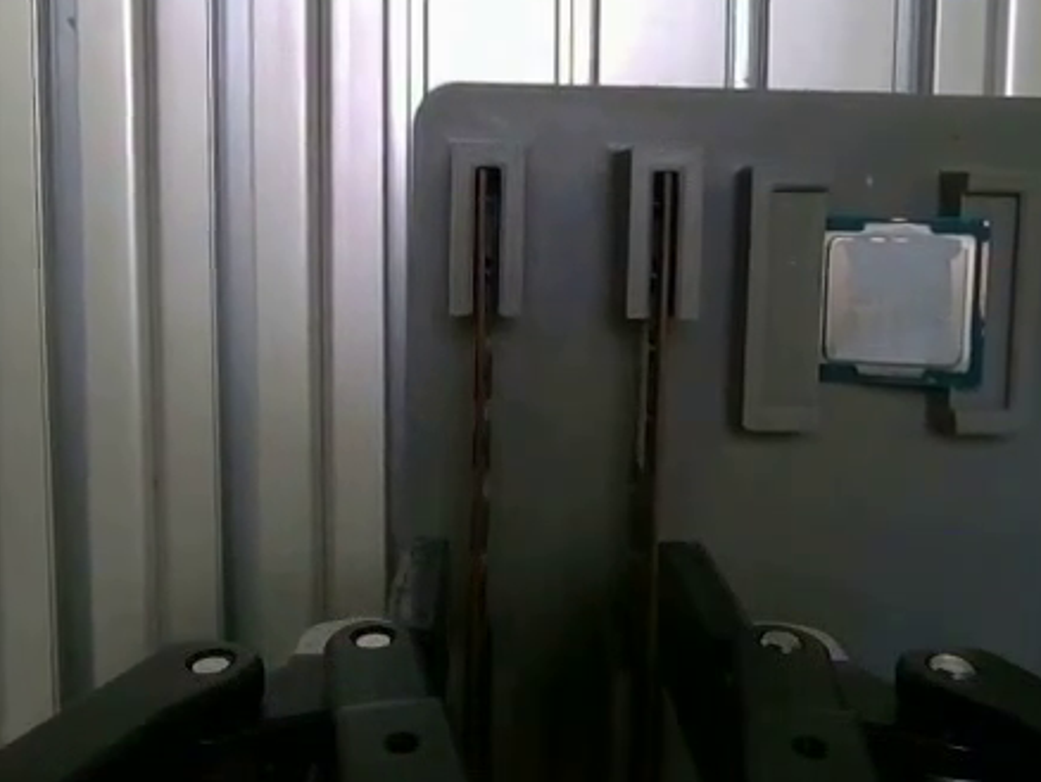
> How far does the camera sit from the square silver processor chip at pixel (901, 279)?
20.3 cm.
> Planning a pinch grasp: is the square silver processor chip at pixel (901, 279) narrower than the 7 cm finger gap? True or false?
True.
